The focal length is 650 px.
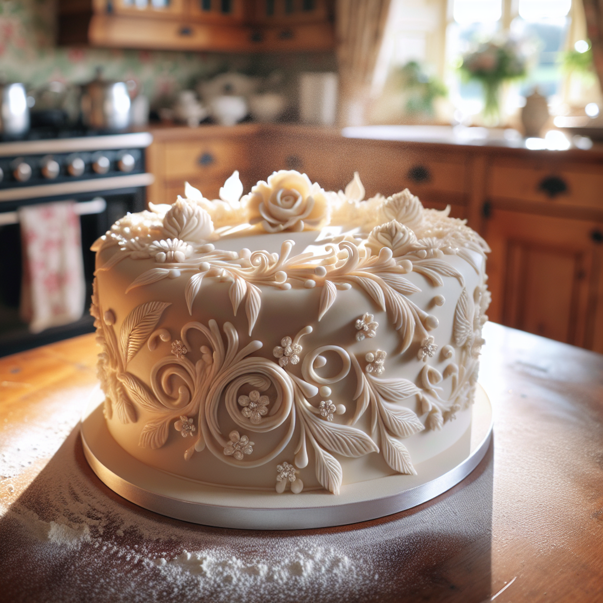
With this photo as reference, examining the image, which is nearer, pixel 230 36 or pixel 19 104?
pixel 19 104

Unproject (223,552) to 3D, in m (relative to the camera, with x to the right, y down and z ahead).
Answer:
(-0.09, 0.29, 0.76)

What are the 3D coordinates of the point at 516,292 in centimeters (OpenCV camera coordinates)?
(83, -4, 250)

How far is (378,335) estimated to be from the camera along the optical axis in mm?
840

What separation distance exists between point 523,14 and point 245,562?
3119mm

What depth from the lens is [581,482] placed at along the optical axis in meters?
0.92

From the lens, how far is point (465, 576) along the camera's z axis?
72 centimetres

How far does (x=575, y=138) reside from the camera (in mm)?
2508

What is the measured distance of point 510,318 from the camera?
99.5 inches

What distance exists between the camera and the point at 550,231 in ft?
7.73

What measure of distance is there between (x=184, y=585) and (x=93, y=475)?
0.29 m

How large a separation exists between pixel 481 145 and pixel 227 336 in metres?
1.91

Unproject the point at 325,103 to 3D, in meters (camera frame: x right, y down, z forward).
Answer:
(0.12, -1.03, 3.39)

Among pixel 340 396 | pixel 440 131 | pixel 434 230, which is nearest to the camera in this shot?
pixel 340 396

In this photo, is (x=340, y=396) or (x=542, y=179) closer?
(x=340, y=396)

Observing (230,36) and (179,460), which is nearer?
(179,460)

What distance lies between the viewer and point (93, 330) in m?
2.88

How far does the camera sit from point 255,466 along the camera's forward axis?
2.73ft

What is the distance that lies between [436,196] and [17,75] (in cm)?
197

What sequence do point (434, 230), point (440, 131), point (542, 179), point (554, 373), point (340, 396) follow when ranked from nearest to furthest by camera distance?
point (340, 396)
point (434, 230)
point (554, 373)
point (542, 179)
point (440, 131)

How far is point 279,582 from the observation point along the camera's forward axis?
715 mm

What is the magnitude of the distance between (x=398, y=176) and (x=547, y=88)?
0.98 metres

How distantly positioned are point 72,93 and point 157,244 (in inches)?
102
